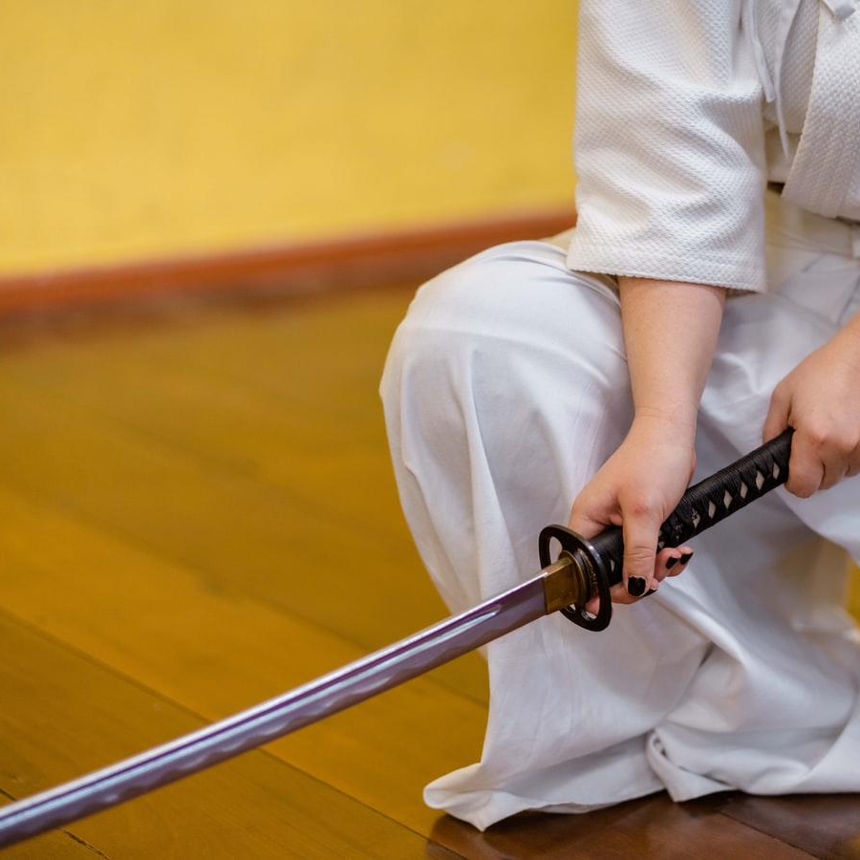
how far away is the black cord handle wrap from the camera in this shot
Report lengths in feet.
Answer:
Maybe 4.5 feet.
